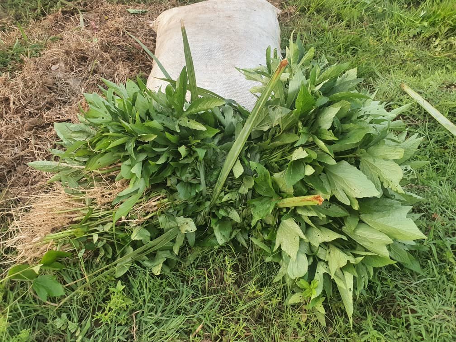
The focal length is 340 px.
Q: distance from camera to the bundle of cut greens at pixel (x=249, y=176)? (Unit: millimetres) Answer in a sentence.
A: The camera sees the bundle of cut greens at pixel (x=249, y=176) at a depth of 912 mm.
Q: Checking: how far is the green plant stem at pixel (x=246, y=131) from my camera right now? (Unit: millimetres) Answer in a sentence.
A: Seen from the camera, the green plant stem at pixel (x=246, y=131) lies at a depth of 849 mm.
Q: I'd like the distance from the camera to the surface at (x=345, y=283). (Unit: millimetres) Answer in a sentence.
A: The estimated depth of the surface at (x=345, y=283) from the camera is 851 mm.
Q: Tell which is farther away: the leaf with insect holes at pixel (x=394, y=224) or the surface at (x=67, y=265). Answer in a sentence.
A: For the leaf with insect holes at pixel (x=394, y=224) versus the surface at (x=67, y=265), the deeper object is the surface at (x=67, y=265).
